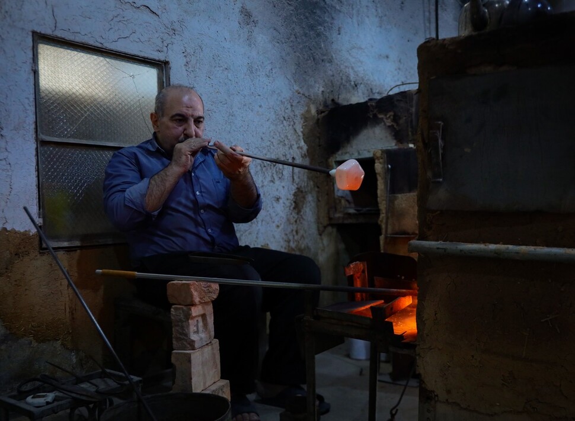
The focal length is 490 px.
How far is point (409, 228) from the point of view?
11.3 ft

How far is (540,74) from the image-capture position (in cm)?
147

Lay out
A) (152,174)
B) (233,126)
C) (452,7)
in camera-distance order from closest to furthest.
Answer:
(152,174), (233,126), (452,7)

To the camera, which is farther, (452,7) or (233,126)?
(452,7)

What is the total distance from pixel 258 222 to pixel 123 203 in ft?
4.61

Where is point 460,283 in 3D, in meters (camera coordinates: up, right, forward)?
(-0.25, 0.58, 1.64)

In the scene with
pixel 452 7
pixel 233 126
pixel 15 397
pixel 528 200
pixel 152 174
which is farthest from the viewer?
pixel 452 7

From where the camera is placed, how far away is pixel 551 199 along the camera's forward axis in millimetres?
1463

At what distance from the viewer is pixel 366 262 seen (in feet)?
7.48

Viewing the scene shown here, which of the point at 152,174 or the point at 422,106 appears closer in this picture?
the point at 422,106

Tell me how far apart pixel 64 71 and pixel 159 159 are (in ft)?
2.20

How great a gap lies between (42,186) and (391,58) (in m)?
4.01

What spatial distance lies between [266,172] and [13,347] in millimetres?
2050

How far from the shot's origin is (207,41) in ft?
10.7

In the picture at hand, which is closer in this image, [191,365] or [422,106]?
[422,106]

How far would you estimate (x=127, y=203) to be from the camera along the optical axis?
2.40 meters

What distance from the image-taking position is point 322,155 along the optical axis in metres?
4.23

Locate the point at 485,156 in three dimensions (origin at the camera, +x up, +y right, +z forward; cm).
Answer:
(17, 63, 156)

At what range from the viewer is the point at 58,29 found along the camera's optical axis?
2.53 metres

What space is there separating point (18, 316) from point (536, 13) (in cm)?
255

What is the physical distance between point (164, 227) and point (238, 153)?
23.0 inches

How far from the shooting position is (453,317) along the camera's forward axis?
65.5 inches

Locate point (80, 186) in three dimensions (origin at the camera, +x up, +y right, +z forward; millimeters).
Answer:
(135, -1150, 2701)
